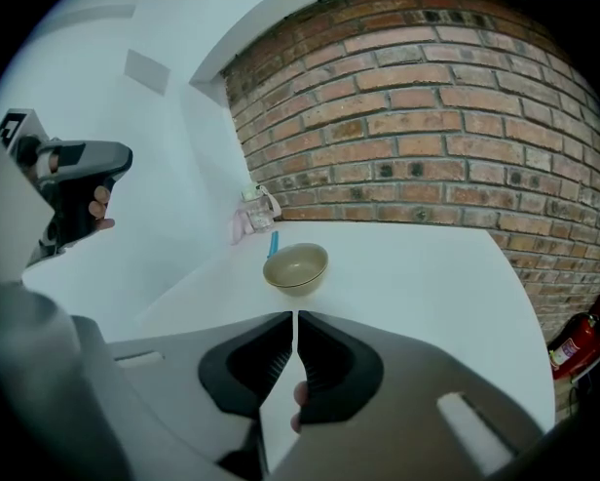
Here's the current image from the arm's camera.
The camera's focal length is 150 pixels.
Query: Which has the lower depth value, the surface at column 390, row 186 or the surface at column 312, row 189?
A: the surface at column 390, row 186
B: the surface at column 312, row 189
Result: A
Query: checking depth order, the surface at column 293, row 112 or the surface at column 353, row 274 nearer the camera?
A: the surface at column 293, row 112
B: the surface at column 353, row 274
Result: B
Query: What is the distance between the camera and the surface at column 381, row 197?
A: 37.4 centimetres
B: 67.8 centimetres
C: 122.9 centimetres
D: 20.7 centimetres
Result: A
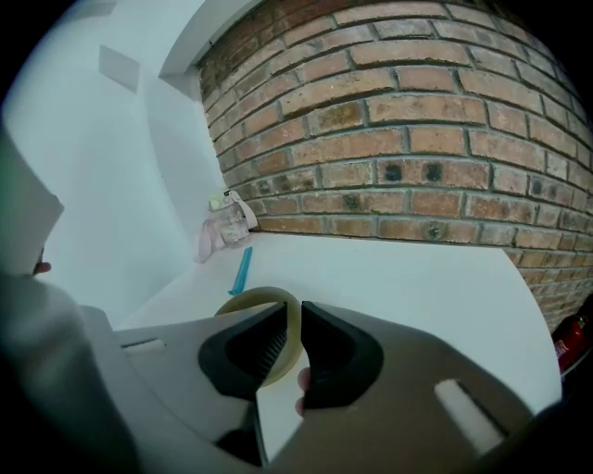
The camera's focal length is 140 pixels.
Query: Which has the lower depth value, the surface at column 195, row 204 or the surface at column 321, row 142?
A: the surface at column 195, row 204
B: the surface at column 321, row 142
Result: B
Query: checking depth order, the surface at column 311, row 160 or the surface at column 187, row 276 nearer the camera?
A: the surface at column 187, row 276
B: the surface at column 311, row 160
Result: B
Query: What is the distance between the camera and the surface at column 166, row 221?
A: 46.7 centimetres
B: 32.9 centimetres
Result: B
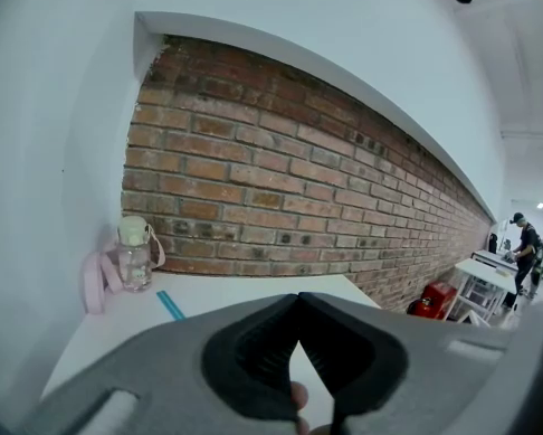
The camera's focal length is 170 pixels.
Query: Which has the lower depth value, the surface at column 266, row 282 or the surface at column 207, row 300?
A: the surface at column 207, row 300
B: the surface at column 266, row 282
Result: A
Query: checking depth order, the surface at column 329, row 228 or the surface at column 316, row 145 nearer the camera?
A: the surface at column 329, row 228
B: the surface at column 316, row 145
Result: B
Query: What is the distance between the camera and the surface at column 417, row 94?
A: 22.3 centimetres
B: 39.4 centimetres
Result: B
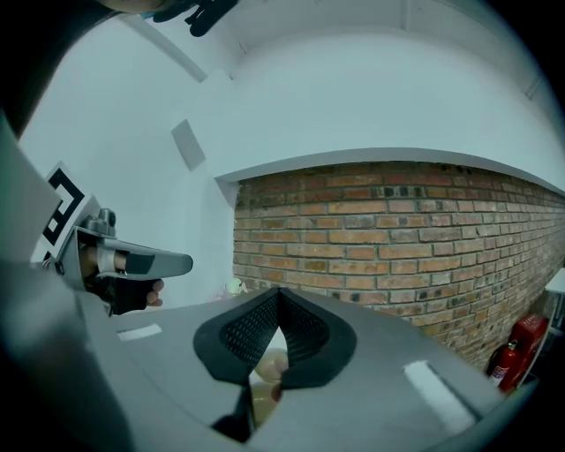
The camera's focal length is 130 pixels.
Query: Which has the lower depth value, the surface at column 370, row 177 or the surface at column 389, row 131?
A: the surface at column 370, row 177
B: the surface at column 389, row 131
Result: B
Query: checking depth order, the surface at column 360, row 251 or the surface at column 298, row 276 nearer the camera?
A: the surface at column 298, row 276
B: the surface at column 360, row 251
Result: B
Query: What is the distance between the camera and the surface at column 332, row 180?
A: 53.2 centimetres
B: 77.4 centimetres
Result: A
